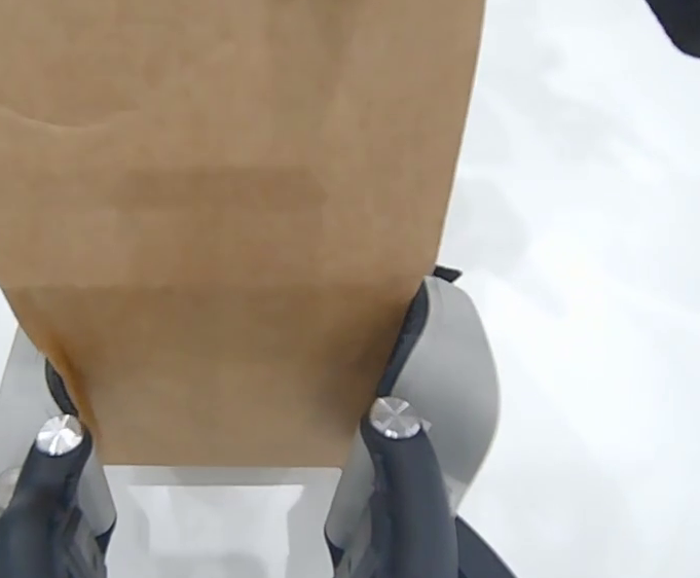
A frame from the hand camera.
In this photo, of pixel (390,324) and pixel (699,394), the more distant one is pixel (699,394).
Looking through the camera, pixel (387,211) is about 8.7 cm away.
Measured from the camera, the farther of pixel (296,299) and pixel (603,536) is pixel (603,536).
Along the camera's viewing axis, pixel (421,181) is 8.7 cm out.
